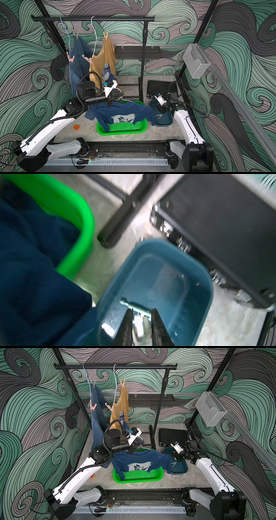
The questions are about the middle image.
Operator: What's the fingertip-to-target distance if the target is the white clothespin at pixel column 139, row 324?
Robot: ~1.9 centimetres
